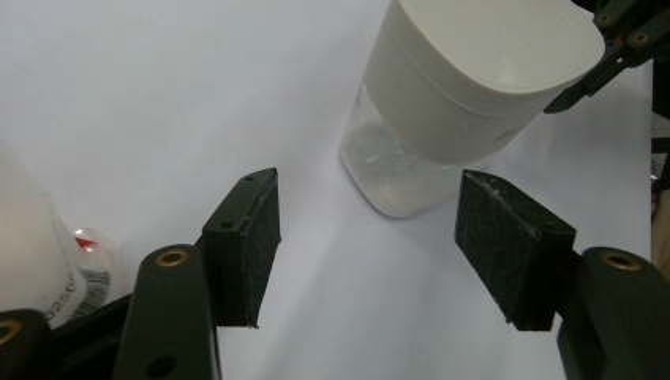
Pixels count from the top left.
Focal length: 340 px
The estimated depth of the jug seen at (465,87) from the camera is 0.135 metres.
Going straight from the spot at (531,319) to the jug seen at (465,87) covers 0.091 metres.
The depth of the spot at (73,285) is 0.110 metres.
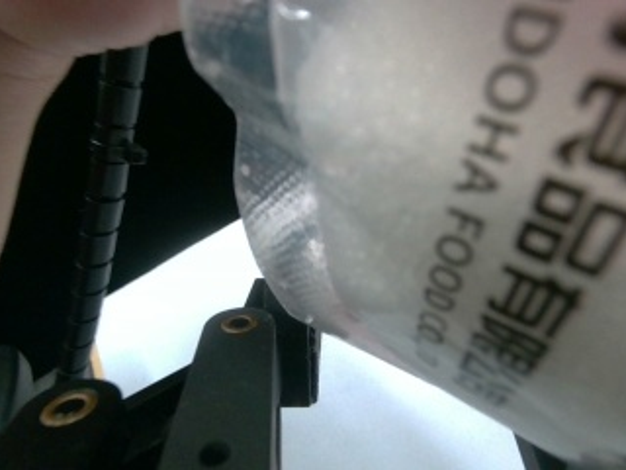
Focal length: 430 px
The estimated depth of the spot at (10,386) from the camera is 0.234 metres.
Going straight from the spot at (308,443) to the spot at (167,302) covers 0.185 metres.
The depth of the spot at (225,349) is 0.085 metres.
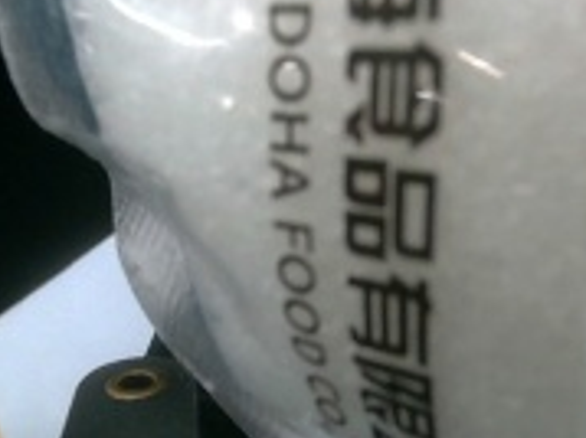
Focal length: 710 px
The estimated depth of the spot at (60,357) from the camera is 0.348 metres.
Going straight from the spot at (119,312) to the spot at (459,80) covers 0.324 metres.
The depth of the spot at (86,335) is 0.351 metres.
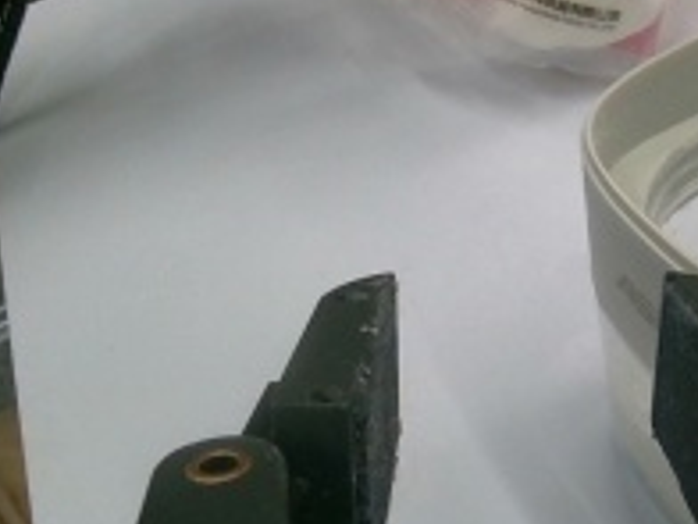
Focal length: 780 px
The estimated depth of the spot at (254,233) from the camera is 0.313 metres.
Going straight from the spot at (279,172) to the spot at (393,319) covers 0.232 metres.
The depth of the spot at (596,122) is 0.140 metres.
